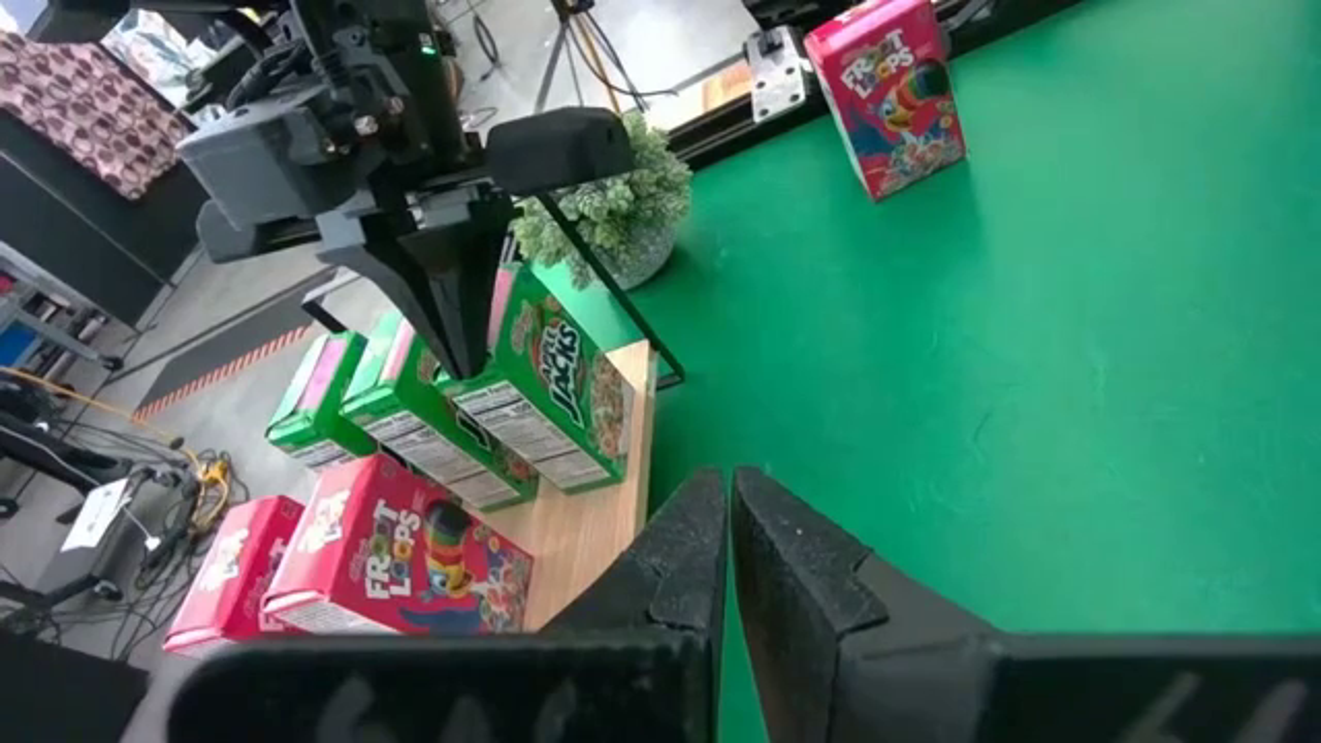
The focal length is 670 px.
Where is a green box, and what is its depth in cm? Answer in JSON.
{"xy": [397, 403], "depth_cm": 34.7}
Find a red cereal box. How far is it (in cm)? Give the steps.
Location: (874, 50)
Opposite edges: (835, 115), (946, 70)
Size in pixels = √((946 - 835)² + (115 - 70)²) = 120 px
Real size ≈ 7.5 cm
Distance from the camera = focal length · real size / size in pixels = 670 · 7.5 / 120 = 41.9 cm
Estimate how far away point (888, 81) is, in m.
0.430
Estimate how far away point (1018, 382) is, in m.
0.354
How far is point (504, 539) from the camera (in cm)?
37.1
